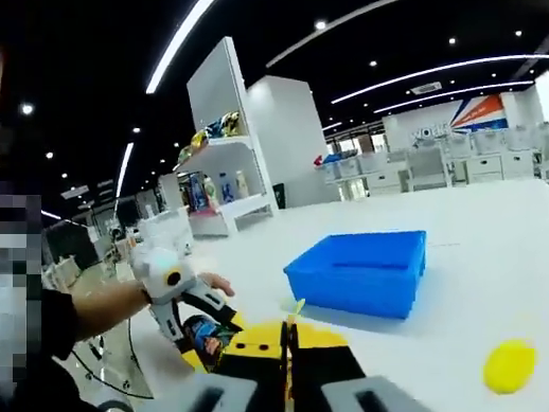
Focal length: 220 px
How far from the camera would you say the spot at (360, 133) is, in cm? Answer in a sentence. The distance between the lens and the spot at (360, 133) is 580.4 cm.
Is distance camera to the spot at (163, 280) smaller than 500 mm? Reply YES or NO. YES
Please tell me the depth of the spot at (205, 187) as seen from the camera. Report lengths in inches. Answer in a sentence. The distance from the camera to the spot at (205, 187) is 49.8 in.
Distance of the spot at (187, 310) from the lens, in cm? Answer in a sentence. The spot at (187, 310) lies at roughly 47.5 cm from the camera.
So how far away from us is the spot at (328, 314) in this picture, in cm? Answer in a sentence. Looking through the camera, the spot at (328, 314) is about 33.6 cm away.
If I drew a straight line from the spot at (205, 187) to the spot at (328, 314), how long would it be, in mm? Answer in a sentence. The estimated distance from the spot at (328, 314) to the spot at (205, 187) is 1092 mm.
